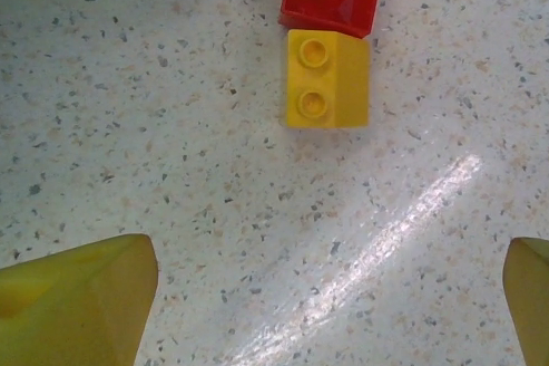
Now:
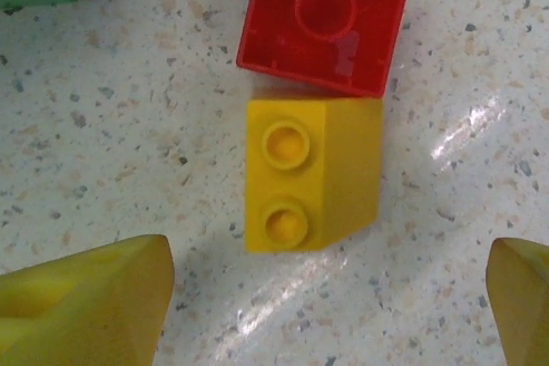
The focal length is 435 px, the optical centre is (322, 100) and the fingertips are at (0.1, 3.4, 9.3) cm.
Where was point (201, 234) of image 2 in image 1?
[244, 145]
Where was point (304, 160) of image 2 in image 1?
[325, 63]
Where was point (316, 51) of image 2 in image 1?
[328, 6]
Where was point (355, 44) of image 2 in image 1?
[352, 2]
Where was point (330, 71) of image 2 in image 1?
[337, 18]
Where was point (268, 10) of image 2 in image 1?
out of view
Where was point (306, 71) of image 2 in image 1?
[323, 17]
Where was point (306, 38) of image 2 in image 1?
out of view
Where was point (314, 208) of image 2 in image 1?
[330, 98]
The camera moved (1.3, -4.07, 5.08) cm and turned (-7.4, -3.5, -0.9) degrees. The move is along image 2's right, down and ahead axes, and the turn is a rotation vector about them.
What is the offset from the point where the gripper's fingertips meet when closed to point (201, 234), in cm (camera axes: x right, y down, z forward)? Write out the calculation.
Same point in image 1: (244, 145)
Lens distortion: small
Without the rotation = (244, 145) rotated by (7.4, 3.5, 0.9) degrees = (271, 87)
Shift in y = 87 - 234 = -147 px
Pixels from centre = 87 - 100 = -13 px
Depth = (focal length * move down - pixels from centre * move ahead) / shift = (435 * (-4.07) - (-13) * 5.08) / (-147) = (-1770.45 - (-66.04)) / (-147) = -1704.41 / (-147) = 11.6 cm
Right of the camera = (x - centre x) * depth / focal length = (201 - 322) * 11.6 / 435 = -3.2 cm
Down from the camera = (y - centre y) * depth / focal length = (234 - 100) * 11.6 / 435 = 3.6 cm
Offset = (right, down, depth) - fingertips = (-3.2, 3.6, 11.6) - (0.1, 3.4, 9.3) = (-3.3, 0.2, 2.3) cm
If I closed now, would that point be between the fingertips? no
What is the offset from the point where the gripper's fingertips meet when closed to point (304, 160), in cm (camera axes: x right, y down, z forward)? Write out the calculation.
Same point in image 1: (325, 63)
Lens distortion: small
Without the rotation = (325, 63) rotated by (7.4, 3.5, 0.9) degrees = (353, 6)
Shift in y = 6 - 160 = -154 px
Pixels from centre = 6 - 100 = -94 px
Depth = (focal length * move down - pixels from centre * move ahead) / shift = (435 * (-4.07) - (-94) * 5.08) / (-154) = (-1770.45 - (-477.52)) / (-154) = -1292.93 / (-154) = 8.4 cm
Right of the camera = (x - centre x) * depth / focal length = (304 - 322) * 8.4 / 435 = -0.3 cm
Down from the camera = (y - centre y) * depth / focal length = (160 - 100) * 8.4 / 435 = 1.2 cm
Offset = (right, down, depth) - fingertips = (-0.3, 1.2, 8.4) - (0.1, 3.4, 9.3) = (-0.4, -2.2, -0.9) cm
If I closed now, would that point be between the fingertips? no
